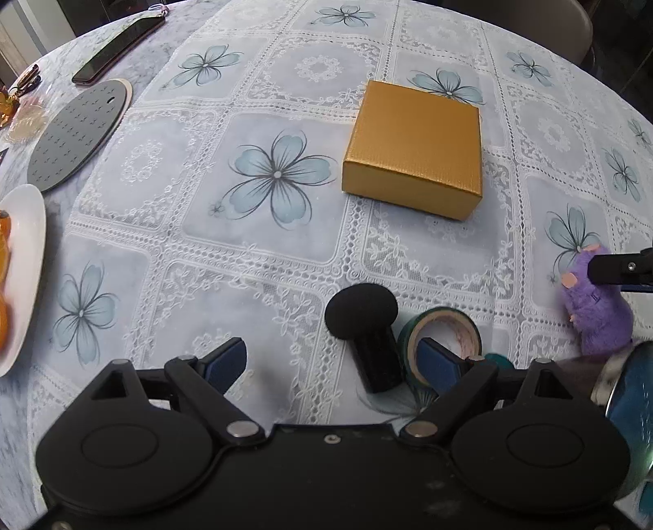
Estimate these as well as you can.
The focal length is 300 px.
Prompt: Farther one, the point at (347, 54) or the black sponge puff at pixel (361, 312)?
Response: the point at (347, 54)

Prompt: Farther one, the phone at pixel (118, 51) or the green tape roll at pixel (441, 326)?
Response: the phone

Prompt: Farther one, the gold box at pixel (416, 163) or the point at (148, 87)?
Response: the point at (148, 87)

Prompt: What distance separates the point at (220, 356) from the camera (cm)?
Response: 12 centimeters

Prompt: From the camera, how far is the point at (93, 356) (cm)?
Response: 16 centimeters

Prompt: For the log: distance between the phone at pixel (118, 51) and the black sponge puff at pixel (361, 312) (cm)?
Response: 46 centimeters

